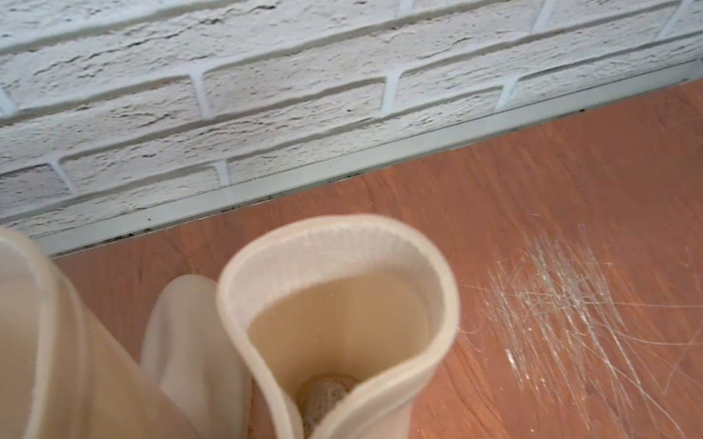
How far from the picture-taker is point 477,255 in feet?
1.340

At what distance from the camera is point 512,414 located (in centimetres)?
34.0

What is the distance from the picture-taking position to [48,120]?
1.004 feet

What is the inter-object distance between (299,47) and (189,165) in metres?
0.144

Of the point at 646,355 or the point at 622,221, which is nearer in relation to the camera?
the point at 646,355

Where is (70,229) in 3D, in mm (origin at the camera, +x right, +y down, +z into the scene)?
(-279, 10, 387)

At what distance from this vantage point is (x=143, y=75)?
1.023 ft

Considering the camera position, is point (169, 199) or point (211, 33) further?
point (169, 199)

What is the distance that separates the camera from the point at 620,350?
37.6 cm

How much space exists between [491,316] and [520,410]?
2.95 inches

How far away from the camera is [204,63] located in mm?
324

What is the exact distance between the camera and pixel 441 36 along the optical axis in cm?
39.2

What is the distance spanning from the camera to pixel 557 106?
20.41 inches

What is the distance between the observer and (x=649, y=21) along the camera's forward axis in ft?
1.554

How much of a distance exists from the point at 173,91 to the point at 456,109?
11.29 inches

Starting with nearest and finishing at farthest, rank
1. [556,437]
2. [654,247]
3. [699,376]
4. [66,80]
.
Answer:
[66,80] → [556,437] → [699,376] → [654,247]

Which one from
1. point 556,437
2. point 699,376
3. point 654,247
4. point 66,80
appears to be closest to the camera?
point 66,80

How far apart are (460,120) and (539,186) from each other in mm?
105

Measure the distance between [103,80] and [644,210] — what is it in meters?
0.490

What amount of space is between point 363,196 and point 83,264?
27.2 cm

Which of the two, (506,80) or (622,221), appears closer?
(622,221)

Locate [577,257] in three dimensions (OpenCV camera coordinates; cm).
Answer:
(20.4, 3.7, 41.6)

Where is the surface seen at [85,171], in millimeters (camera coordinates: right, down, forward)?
(-236, -39, 354)
